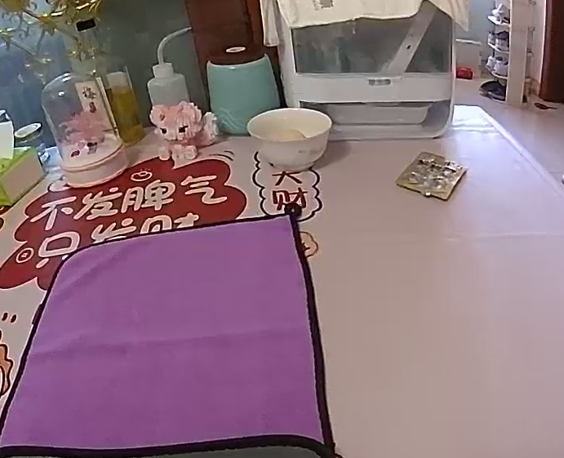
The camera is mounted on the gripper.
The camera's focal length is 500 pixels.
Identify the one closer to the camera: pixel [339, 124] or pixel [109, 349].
Closer: pixel [109, 349]

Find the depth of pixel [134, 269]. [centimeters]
Pixel [134, 269] sits about 54.4 centimetres away.

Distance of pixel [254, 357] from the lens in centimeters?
43.2 centimetres.

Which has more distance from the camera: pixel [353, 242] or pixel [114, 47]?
Pixel [114, 47] is deeper.

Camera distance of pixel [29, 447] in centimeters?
Estimated at 33.4 centimetres.

